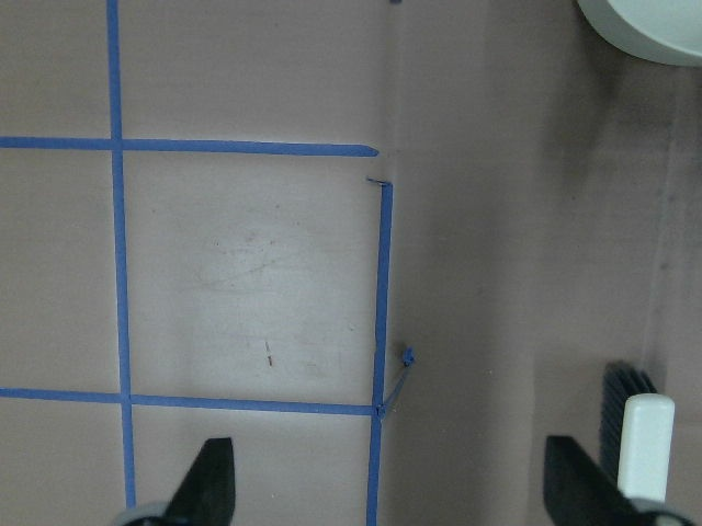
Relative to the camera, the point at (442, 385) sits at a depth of 18.6 inches.
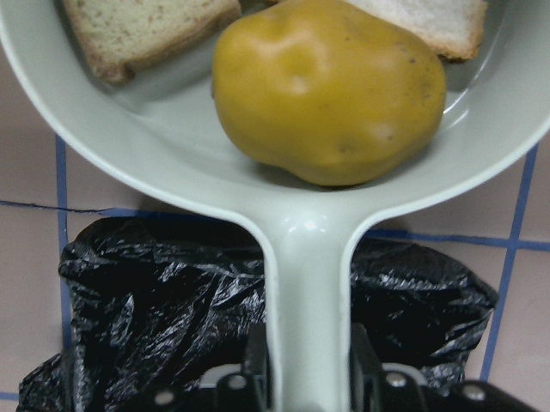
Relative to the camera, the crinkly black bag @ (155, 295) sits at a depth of 13.9 inches.
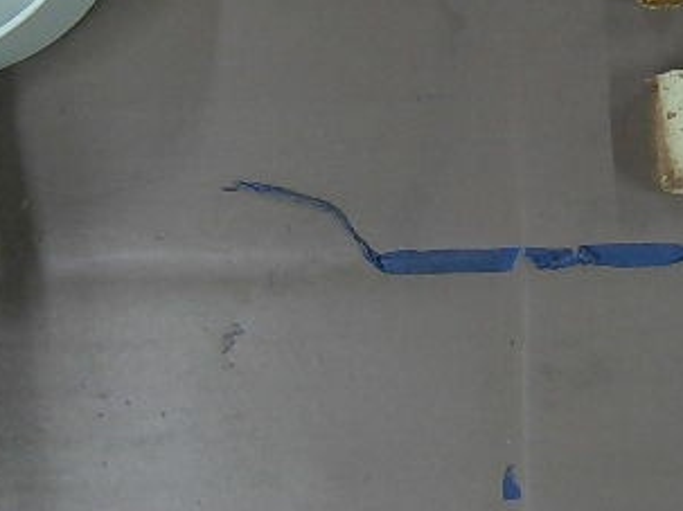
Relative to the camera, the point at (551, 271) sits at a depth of 17.1 inches.
